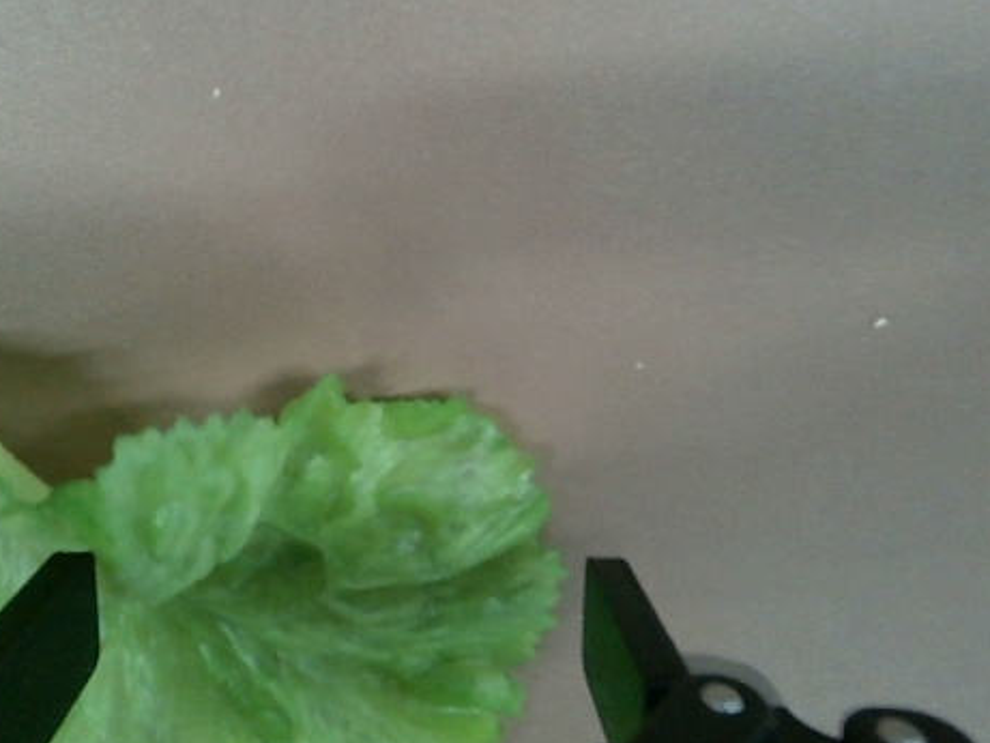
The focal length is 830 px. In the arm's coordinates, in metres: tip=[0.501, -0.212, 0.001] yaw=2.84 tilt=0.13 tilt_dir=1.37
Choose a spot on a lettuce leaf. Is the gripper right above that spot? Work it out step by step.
Lettuce leaf: pixel (280, 580)
Where the gripper would land: (347, 576)
Offset right in the picture ≈ -0.013 m
Offset up in the picture ≈ 0.004 m
Picture right, in the arm's axes = (cos(yaw), sin(yaw)) = (cos(2.84), sin(2.84)) = (-0.955, 0.297)
Picture up, in the arm's axes = (-sin(yaw), cos(yaw)) = (-0.297, -0.955)
Move = offset right × picture right + offset up × picture up = -0.013 × (-0.955, 0.297) + 0.004 × (-0.297, -0.955) = (0.011, -0.008) m
Target = tip + move = (0.501, -0.212) + (0.011, -0.008) = (0.512, -0.220) m
Length of the move = √(0.011² + (-0.008)²) = 0.014 m
Lined up (within 0.02 m)? 0.014 < 0.02, so yes
